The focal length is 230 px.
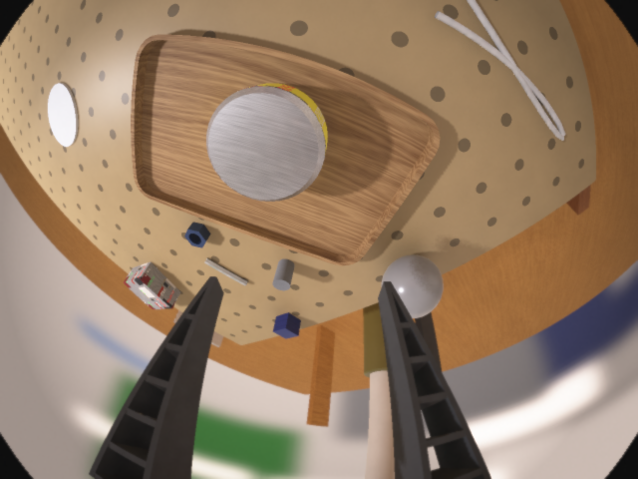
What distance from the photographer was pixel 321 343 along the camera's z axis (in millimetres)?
2110

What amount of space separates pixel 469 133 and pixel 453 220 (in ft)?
0.29

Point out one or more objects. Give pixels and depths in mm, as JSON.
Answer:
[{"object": "cap", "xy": [283, 274], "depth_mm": 244}, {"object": "tray", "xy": [350, 175], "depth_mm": 184}, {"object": "nut", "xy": [200, 232], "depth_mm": 231}, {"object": "cube", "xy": [287, 325], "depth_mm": 327}, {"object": "ball", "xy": [416, 283], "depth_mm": 194}, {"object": "can", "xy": [267, 142], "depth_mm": 136}]

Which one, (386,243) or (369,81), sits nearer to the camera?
(369,81)

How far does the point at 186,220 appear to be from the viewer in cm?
23.6

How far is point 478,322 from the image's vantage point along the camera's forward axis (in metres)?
2.12

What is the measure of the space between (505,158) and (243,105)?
218mm

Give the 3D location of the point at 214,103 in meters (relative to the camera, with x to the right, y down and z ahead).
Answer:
(-0.082, -0.108, 0.149)

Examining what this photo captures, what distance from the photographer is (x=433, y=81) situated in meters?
0.13

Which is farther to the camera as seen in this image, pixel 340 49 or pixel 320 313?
pixel 320 313

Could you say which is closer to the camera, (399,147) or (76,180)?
(399,147)

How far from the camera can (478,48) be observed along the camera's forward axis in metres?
0.10

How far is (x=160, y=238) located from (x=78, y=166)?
0.586ft

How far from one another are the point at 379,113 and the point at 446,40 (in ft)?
0.26

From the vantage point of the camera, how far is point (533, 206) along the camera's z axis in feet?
0.58

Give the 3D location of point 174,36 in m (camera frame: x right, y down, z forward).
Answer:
(-0.105, -0.149, 0.099)

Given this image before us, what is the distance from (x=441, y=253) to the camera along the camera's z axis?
9.30 inches

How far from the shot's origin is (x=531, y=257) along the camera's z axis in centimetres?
140.4
